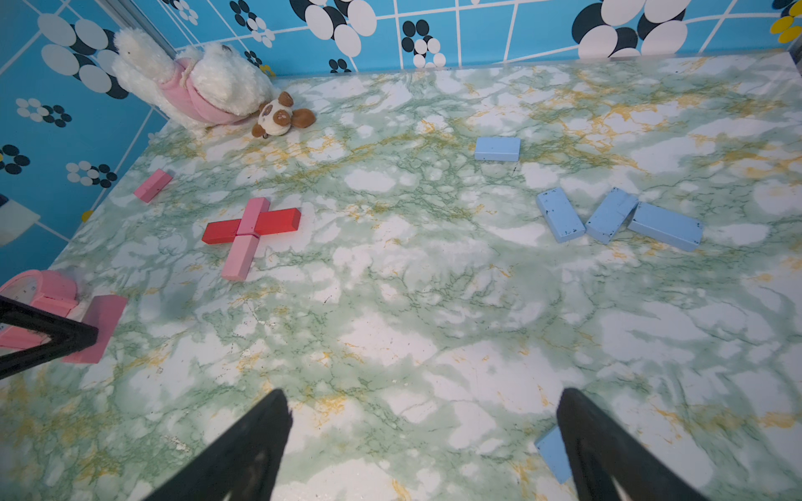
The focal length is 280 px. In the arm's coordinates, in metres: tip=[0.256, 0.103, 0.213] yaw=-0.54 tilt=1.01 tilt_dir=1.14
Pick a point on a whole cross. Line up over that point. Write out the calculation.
Whole cross: pixel (249, 229)
Going straight down, the gripper lands at: (453, 416)
Offset right in the image ≈ -0.282 m
Offset up in the image ≈ 0.220 m
Image right, in the arm's axes = (cos(yaw), sin(yaw)) = (cos(-0.54), sin(-0.54)) = (0.858, -0.514)
Image up, in the arm's axes = (-sin(yaw), cos(yaw)) = (0.514, 0.858)
Move = offset right × image right + offset up × image up = -0.282 × (0.858, -0.514) + 0.220 × (0.514, 0.858) = (-0.129, 0.334) m
New position = tip + move = (0.256, 0.103) + (-0.129, 0.334) = (0.127, 0.437) m
Distance to move = √((-0.129)² + 0.334²) = 0.358 m
Lined up already (within 0.02 m)? 0.358 ≥ 0.02, so no
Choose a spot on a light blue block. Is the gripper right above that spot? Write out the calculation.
Light blue block: pixel (553, 453)
Going straight down, the gripper lands at: (453, 416)
Offset right in the image ≈ 0.082 m
Offset up in the image ≈ -0.026 m
Image right, in the arm's axes = (cos(yaw), sin(yaw)) = (cos(-0.54), sin(-0.54)) = (0.858, -0.514)
Image up, in the arm's axes = (-sin(yaw), cos(yaw)) = (0.514, 0.858)
Move = offset right × image right + offset up × image up = 0.082 × (0.858, -0.514) + (-0.026) × (0.514, 0.858) = (0.057, -0.064) m
New position = tip + move = (0.256, 0.103) + (0.057, -0.064) = (0.313, 0.039) m
Distance to move = √(0.057² + (-0.064)²) = 0.086 m
Lined up (within 0.02 m)? 0.086 ≥ 0.02, so no
